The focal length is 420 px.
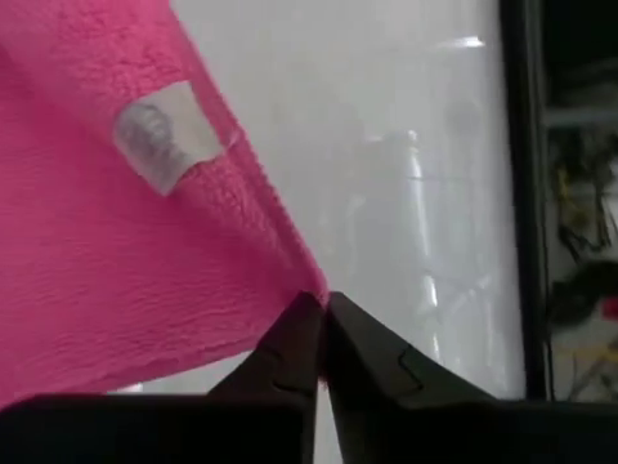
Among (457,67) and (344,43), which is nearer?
(344,43)

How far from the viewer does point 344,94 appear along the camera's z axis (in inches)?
8.73

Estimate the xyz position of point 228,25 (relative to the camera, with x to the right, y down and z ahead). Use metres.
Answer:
(-0.035, -0.089, 0.177)

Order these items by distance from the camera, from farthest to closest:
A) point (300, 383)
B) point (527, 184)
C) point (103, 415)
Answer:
point (527, 184) → point (300, 383) → point (103, 415)

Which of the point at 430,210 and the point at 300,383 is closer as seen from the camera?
the point at 300,383

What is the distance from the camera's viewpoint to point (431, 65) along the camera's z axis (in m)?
0.266

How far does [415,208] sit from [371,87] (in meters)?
0.080

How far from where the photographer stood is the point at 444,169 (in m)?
0.283

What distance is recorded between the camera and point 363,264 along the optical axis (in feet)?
0.791

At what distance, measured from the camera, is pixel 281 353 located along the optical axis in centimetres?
7.0

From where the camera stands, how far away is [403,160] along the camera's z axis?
25.6cm

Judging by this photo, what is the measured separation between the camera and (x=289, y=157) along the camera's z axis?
0.203m

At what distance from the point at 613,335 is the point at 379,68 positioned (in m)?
2.586

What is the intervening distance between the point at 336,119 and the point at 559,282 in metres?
0.276

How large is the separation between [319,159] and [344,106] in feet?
0.109

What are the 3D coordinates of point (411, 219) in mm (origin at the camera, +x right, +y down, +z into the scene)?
(64, -8, 265)

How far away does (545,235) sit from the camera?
337 millimetres
